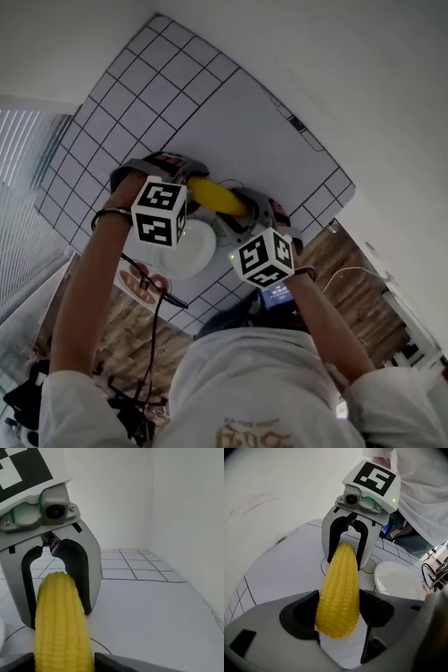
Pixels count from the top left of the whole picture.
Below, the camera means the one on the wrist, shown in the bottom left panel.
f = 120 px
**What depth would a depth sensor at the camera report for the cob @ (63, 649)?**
Approx. 0.063 m.

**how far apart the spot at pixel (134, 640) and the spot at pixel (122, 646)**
Approx. 0.016 m.

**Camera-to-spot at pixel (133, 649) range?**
Approx. 0.109 m.

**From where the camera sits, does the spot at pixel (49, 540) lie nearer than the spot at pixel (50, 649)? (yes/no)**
No.

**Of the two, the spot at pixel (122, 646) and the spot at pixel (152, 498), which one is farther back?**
The spot at pixel (152, 498).

